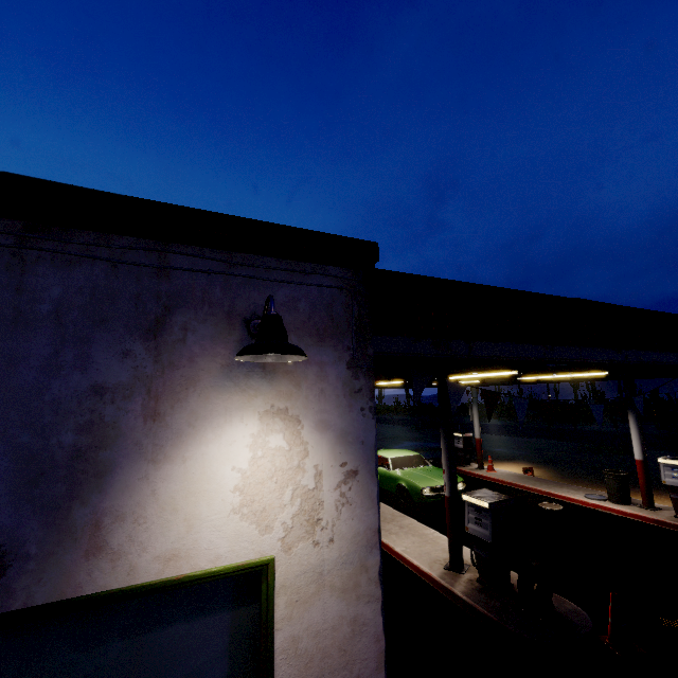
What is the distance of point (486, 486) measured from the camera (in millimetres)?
13367

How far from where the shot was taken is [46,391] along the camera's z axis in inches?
81.3

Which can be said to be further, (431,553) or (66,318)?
(431,553)

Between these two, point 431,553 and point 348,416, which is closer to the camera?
point 348,416

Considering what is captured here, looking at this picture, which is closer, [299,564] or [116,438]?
[116,438]

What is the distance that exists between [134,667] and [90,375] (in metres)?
1.80

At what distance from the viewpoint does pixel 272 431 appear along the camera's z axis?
8.45 ft

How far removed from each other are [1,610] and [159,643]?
88cm

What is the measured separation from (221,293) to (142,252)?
597mm

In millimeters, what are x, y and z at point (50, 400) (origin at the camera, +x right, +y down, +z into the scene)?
(-1758, 377, 2064)

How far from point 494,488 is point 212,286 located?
14006 mm

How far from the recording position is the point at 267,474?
2.51 meters

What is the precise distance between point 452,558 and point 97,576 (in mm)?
6700

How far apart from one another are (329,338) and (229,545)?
1673 millimetres

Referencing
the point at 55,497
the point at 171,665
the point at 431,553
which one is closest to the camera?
the point at 55,497

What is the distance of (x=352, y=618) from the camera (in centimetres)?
259

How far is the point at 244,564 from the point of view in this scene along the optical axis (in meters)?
2.33

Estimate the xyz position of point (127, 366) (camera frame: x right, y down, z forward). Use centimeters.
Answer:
(-141, 18, 226)

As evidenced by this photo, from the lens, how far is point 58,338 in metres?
2.13

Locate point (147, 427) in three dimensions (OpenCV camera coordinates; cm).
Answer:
(-127, 59, 225)

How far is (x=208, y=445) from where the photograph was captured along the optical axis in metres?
2.38

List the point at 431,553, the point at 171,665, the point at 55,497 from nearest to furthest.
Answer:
the point at 55,497
the point at 171,665
the point at 431,553

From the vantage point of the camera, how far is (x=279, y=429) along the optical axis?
8.52ft
